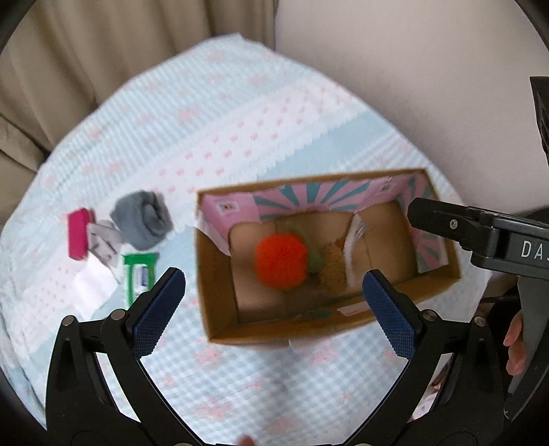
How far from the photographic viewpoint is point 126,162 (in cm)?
39.0

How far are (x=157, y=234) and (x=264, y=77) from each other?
460 mm

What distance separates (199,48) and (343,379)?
2.941ft

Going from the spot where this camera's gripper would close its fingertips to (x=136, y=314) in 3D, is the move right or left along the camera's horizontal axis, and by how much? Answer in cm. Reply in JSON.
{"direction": "left", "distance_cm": 5.6}

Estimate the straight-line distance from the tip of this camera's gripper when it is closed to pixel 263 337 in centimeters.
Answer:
11.0

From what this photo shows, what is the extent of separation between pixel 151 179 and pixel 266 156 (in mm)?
239

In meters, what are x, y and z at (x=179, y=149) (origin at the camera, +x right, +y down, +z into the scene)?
(-0.196, -0.132, 0.397)

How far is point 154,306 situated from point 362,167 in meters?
0.418

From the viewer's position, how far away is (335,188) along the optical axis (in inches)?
10.32

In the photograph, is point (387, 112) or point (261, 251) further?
point (387, 112)

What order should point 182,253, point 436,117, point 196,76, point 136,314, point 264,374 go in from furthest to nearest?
point 196,76 → point 436,117 → point 182,253 → point 264,374 → point 136,314

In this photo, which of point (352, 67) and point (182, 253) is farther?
point (352, 67)

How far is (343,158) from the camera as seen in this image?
15.84 inches

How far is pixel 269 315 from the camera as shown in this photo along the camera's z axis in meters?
0.288

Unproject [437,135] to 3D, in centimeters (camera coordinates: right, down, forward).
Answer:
(42.6, -20.3, 40.2)

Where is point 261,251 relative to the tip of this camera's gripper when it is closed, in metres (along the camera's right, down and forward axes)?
(-0.016, 0.017, 0.150)

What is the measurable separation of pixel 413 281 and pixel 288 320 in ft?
0.663

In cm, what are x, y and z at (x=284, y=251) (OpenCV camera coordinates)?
(1.3, 5.1, 27.3)

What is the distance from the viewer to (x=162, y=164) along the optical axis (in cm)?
38.5

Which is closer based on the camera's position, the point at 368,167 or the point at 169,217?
the point at 169,217

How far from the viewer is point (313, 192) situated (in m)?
0.267

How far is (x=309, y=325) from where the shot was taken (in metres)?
0.210

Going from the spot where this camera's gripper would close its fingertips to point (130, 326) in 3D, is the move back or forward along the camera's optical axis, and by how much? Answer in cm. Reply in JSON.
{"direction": "back", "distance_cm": 7.2}

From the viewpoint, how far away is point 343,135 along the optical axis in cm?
42.1

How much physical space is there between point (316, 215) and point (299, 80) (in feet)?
1.259

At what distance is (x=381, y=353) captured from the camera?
0.831 ft

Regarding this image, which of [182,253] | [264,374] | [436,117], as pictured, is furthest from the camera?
[436,117]
